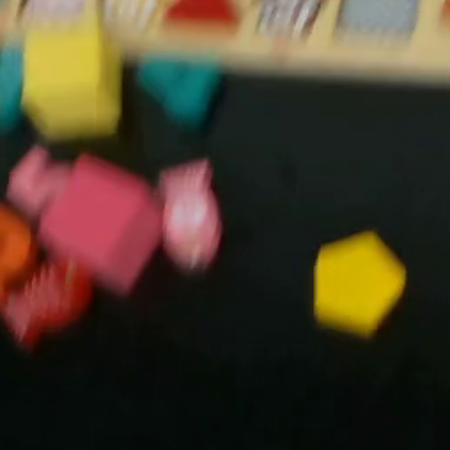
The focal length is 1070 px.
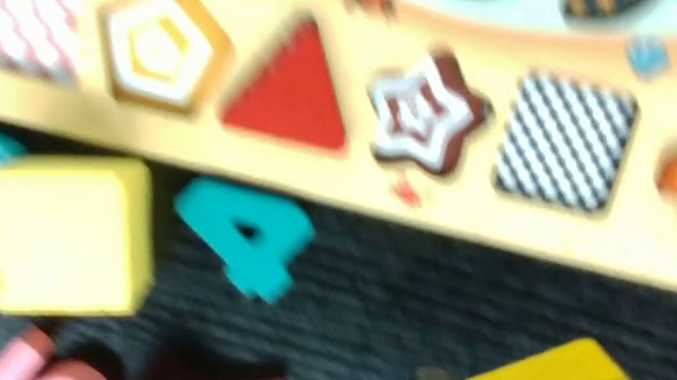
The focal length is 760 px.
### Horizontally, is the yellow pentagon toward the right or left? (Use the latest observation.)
left

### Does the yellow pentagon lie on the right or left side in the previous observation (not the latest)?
right

